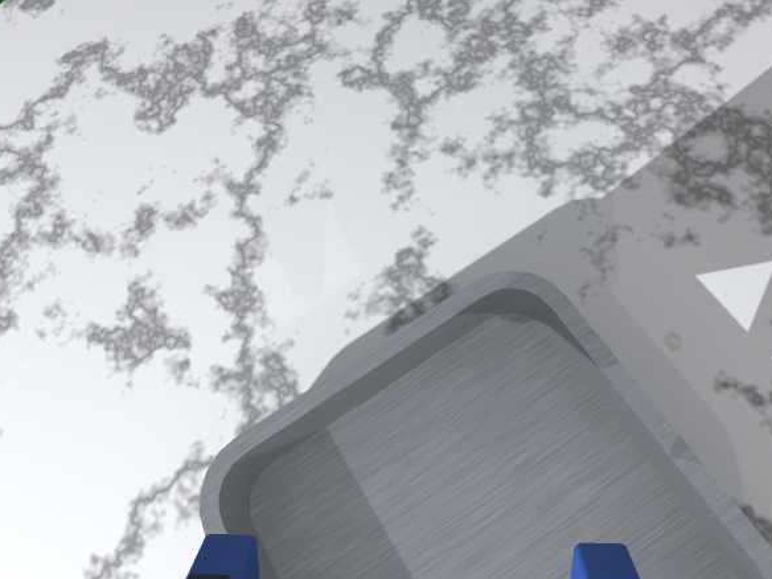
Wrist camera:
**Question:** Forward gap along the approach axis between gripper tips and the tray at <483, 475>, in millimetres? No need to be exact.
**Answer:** 54

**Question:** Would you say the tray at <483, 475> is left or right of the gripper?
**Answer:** right

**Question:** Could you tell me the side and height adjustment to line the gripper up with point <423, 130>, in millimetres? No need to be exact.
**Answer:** right 1 and up 71

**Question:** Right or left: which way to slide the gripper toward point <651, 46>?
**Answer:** right

